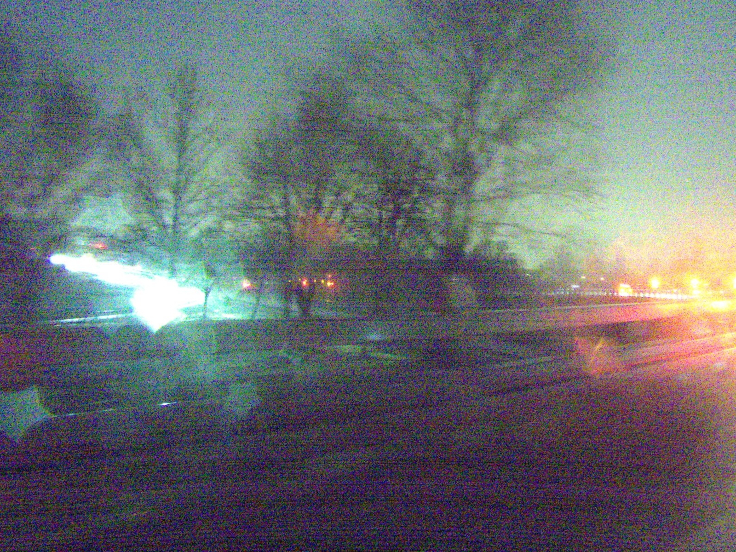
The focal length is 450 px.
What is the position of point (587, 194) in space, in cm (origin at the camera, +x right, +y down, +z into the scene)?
(672, -238, 1393)

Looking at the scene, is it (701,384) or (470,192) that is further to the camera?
(470,192)

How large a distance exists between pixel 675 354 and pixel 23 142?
1638 centimetres

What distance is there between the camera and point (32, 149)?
42.7 ft

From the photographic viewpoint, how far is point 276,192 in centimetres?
2130

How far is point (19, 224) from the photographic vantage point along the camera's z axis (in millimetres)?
13908

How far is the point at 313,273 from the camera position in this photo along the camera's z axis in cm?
2774

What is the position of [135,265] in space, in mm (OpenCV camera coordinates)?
(-16628, -733, 32239)

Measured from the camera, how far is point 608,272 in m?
79.3

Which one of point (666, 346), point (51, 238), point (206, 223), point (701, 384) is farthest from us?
point (206, 223)

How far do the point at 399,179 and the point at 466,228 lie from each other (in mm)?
2358

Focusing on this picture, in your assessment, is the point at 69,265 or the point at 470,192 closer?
the point at 470,192

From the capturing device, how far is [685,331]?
19.0ft

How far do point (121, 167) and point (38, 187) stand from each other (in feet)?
10.4

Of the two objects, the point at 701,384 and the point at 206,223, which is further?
the point at 206,223

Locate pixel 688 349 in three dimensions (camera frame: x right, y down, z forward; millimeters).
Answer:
(3881, 859, 5502)

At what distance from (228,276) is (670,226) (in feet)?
57.9

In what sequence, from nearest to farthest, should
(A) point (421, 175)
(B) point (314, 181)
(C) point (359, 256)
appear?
(A) point (421, 175) < (B) point (314, 181) < (C) point (359, 256)

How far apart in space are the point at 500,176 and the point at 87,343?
26.3m

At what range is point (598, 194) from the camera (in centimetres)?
1371

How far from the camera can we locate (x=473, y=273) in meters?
12.3

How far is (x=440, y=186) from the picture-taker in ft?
44.2

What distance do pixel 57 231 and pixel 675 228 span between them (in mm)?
13883
